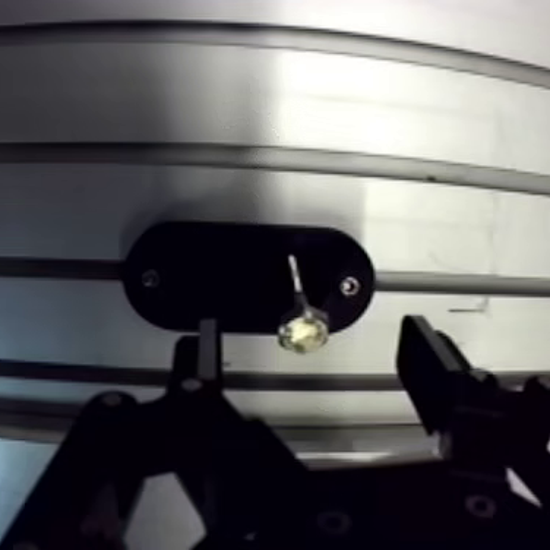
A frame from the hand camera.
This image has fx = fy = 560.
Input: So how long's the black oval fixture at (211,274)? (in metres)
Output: I'd say 0.105 metres.
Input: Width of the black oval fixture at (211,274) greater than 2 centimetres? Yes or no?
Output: Yes
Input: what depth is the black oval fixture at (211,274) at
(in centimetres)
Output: Its depth is about 22.6 centimetres.
